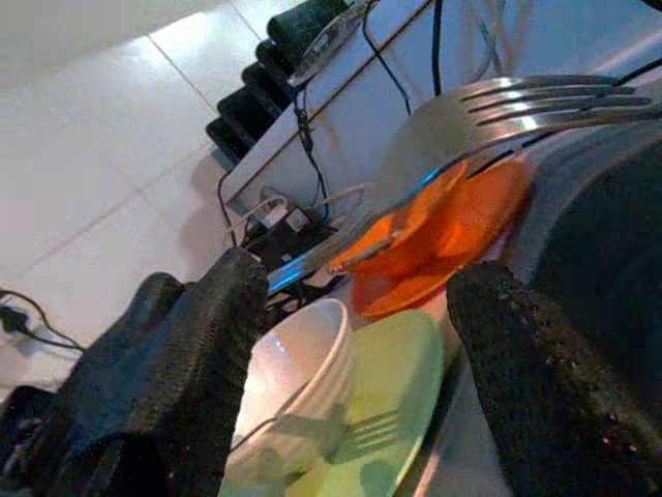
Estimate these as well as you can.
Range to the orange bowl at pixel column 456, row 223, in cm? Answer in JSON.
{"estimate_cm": 41.0}
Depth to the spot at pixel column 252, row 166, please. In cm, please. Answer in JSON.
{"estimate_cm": 78.1}
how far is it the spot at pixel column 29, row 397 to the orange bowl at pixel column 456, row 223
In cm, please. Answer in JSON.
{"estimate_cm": 35.7}
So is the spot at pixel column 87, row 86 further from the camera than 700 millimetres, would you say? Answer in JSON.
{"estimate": true}
